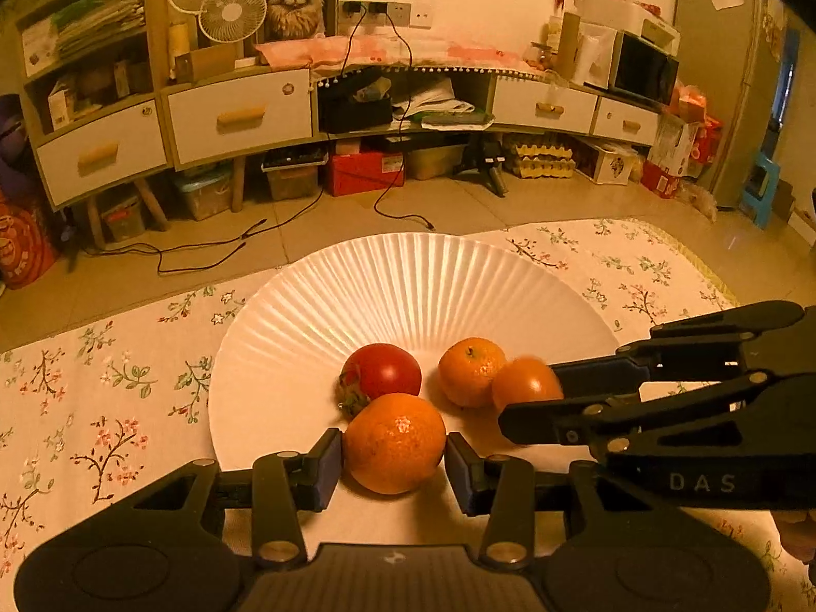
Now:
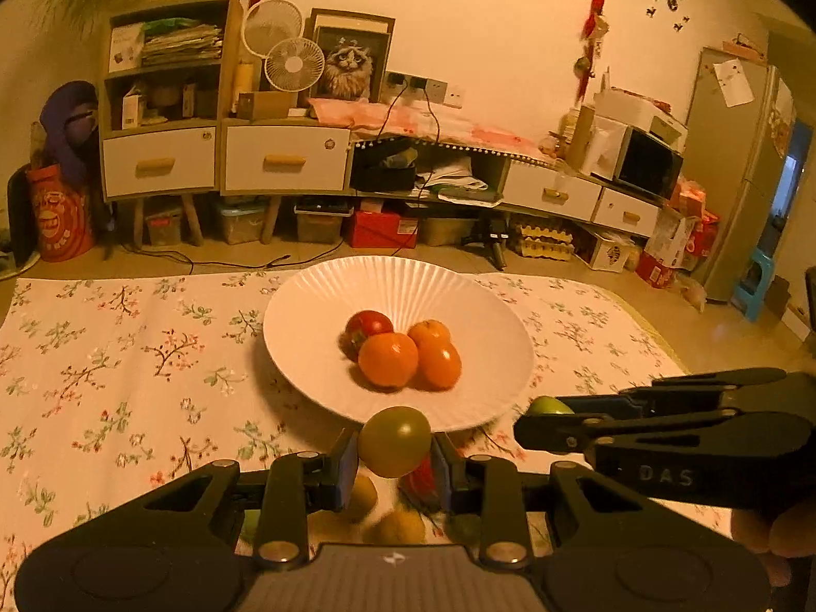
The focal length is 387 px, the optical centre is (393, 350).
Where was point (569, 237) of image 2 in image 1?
[568, 152]
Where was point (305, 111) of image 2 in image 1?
[254, 59]
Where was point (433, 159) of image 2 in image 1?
[409, 85]
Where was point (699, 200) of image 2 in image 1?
[700, 105]
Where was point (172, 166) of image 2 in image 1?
[116, 153]
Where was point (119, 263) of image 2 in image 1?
[85, 271]
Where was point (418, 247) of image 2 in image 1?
[408, 183]
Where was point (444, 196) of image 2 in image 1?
[428, 124]
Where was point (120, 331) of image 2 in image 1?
[49, 424]
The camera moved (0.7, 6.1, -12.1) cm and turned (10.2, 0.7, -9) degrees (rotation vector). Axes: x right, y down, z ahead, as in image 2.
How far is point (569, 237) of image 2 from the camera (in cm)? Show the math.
Match in image 1: (568, 152)
Lens distortion: too large to triangulate
Depth by eye ≈ 147.4 cm
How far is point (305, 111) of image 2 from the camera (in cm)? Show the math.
Match in image 1: (254, 59)
Lens distortion: too large to triangulate
Depth by eye ≈ 101.8 cm
